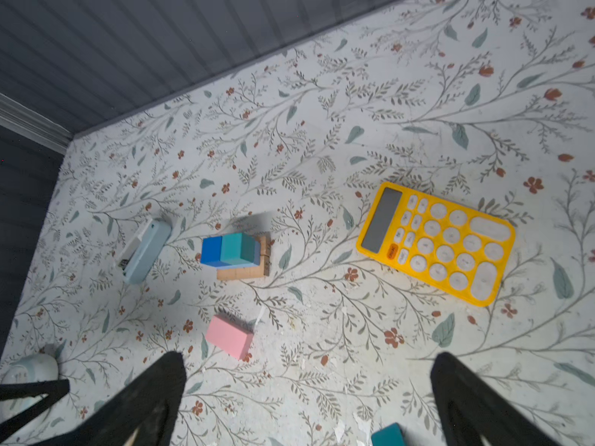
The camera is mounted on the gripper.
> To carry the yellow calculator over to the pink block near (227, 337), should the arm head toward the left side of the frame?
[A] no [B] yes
[B]
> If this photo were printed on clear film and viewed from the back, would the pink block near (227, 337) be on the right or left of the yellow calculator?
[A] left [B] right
[B]
